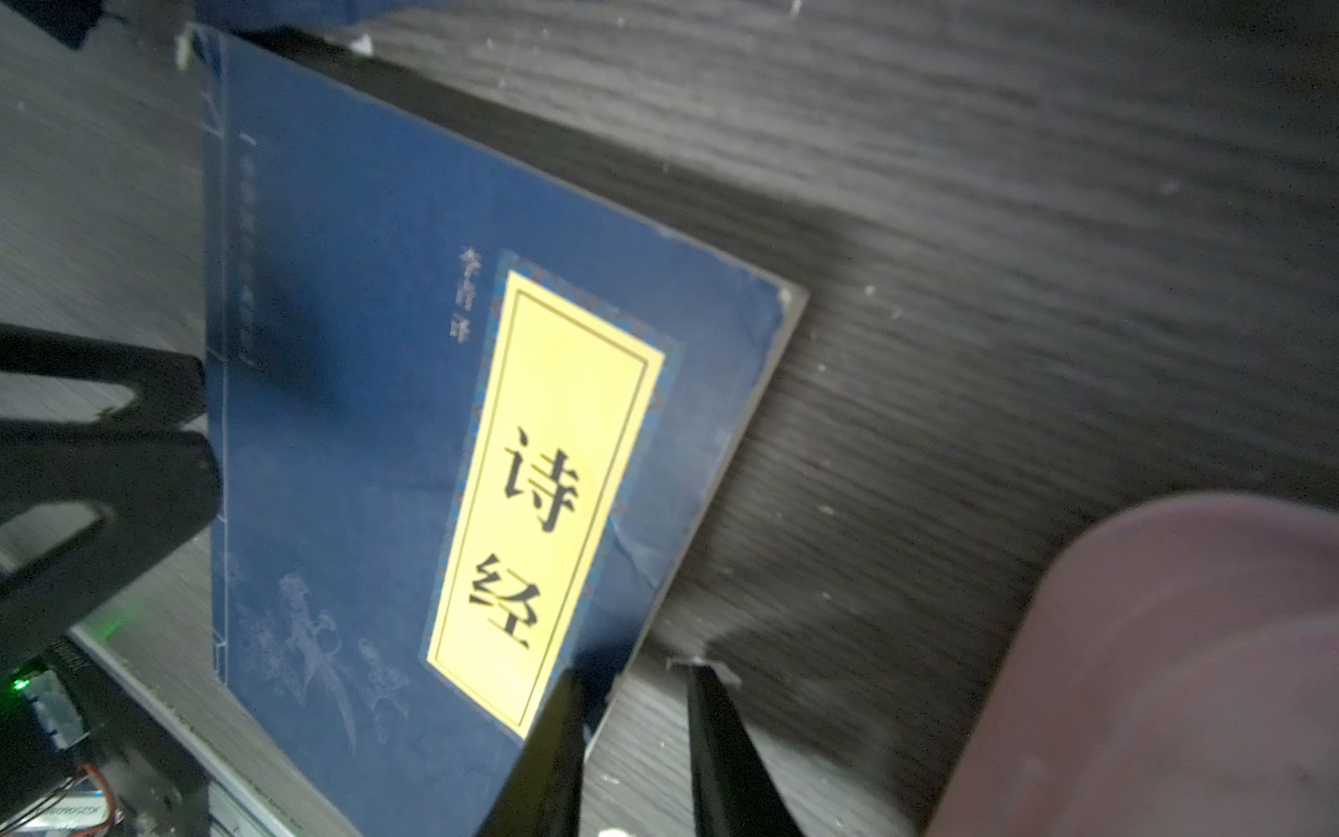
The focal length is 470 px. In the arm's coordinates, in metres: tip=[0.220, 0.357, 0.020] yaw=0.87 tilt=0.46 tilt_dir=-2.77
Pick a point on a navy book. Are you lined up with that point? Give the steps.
Navy book: pixel (377, 378)
Where the gripper would land: (663, 669)
Gap right in the picture ≈ -0.058 m
Gap up in the picture ≈ 0.057 m
Picture right, in the arm's axes = (cos(yaw), sin(yaw)) = (cos(0.87), sin(0.87)) = (0.645, 0.764)
Picture up, in the arm's axes = (-sin(yaw), cos(yaw)) = (-0.764, 0.645)
Move = gap right × picture right + gap up × picture up = -0.058 × (0.645, 0.764) + 0.057 × (-0.764, 0.645) = (-0.081, -0.008) m
Target = tip + move = (0.220, 0.357) + (-0.081, -0.008) = (0.139, 0.349) m
Distance to move = √((-0.081)² + (-0.008)²) = 0.081 m
Lined up (within 0.02 m)? 0.081 ≥ 0.02, so no
